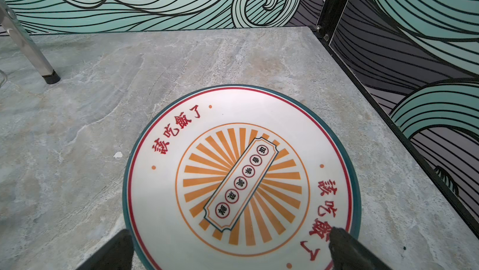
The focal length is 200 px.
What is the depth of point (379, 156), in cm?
21.7
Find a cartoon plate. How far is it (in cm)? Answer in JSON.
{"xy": [240, 181], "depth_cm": 18.8}
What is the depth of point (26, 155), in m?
0.199
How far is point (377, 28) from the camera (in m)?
0.329
